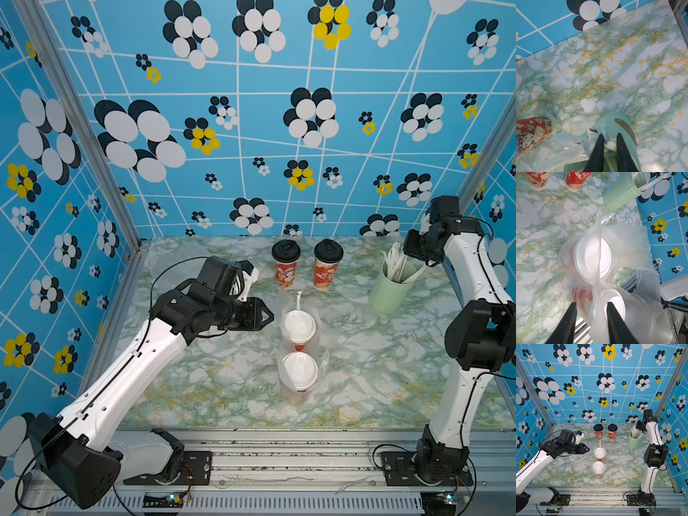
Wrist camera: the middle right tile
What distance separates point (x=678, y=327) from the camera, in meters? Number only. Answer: 0.913
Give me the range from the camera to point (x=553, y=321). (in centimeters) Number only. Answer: 29.4
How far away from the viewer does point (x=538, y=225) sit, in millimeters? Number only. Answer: 275
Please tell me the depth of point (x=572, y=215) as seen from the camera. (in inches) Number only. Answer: 13.8
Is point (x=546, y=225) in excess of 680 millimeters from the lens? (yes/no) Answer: No
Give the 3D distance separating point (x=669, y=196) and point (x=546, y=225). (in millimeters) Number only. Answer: 677
